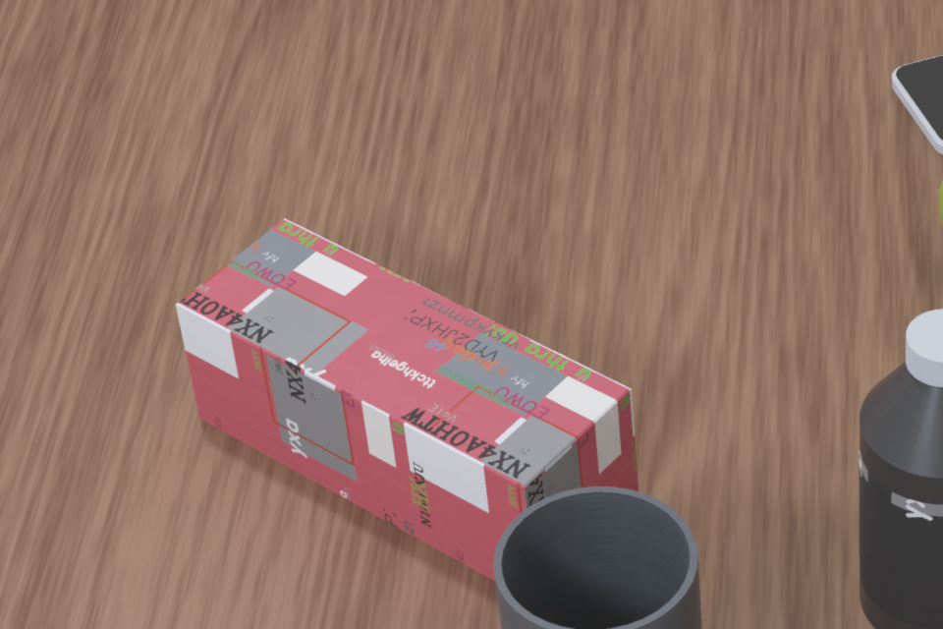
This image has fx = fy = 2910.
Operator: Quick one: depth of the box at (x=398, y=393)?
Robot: I'd estimate 1.22 meters.
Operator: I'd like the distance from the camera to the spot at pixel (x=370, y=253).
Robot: Depth: 1.40 meters.
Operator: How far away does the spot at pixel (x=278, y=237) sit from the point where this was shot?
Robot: Estimated at 1.30 meters.
